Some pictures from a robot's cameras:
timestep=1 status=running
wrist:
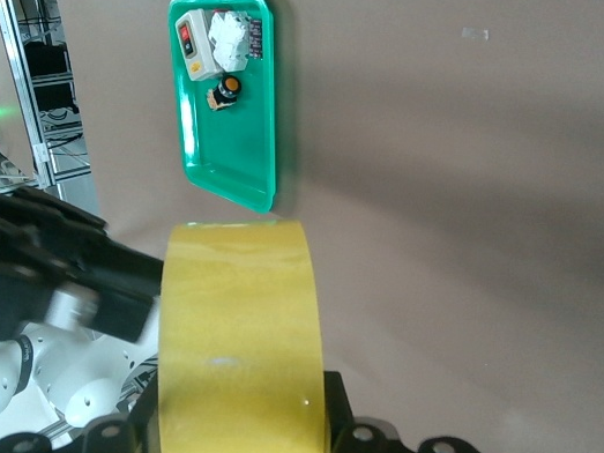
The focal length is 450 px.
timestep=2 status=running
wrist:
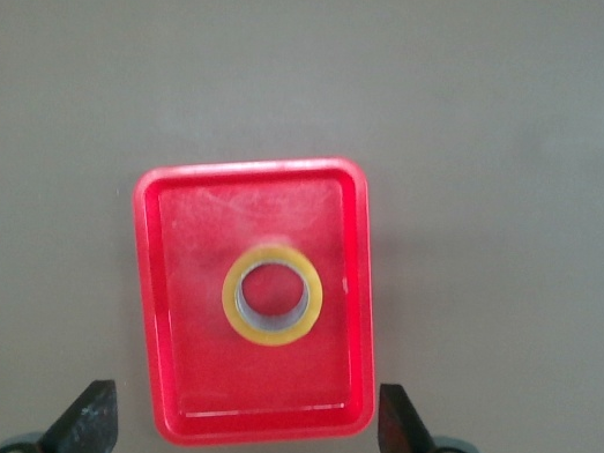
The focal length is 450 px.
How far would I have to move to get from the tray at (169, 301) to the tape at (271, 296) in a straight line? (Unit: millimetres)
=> Estimated: 126 millimeters.
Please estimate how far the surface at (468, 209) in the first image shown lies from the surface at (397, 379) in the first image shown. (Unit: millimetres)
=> Just about 311 millimeters.
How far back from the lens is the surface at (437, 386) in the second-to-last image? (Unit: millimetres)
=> 644 millimeters or so.
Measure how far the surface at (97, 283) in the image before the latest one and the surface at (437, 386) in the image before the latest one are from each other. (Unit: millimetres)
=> They're about 578 millimeters apart.
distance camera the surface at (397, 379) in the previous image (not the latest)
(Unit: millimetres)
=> 696 millimeters from the camera.
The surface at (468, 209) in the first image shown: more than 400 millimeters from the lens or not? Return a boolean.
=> true
